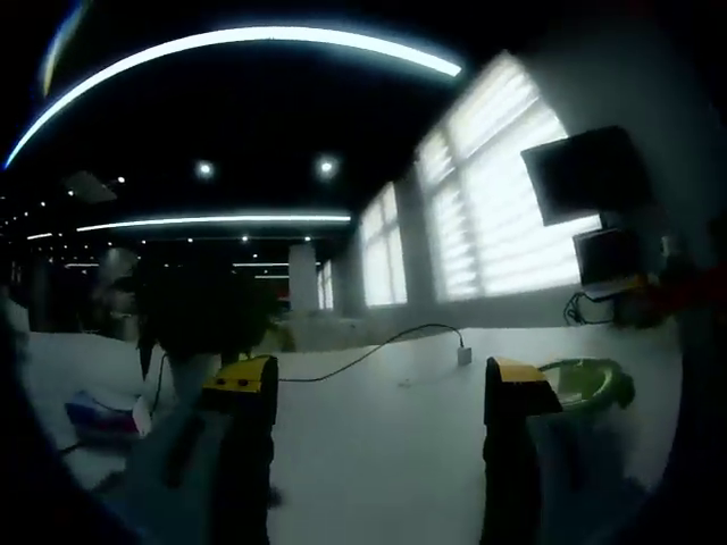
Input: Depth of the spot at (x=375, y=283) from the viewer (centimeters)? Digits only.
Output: 387.9
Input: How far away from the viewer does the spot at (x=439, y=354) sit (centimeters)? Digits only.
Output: 78.3
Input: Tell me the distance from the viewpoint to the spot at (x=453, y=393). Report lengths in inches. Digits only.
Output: 16.2
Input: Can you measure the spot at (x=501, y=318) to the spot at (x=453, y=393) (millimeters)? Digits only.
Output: 1442
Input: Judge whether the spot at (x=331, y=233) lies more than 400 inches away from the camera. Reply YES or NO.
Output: NO
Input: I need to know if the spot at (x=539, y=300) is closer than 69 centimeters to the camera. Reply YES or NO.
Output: NO
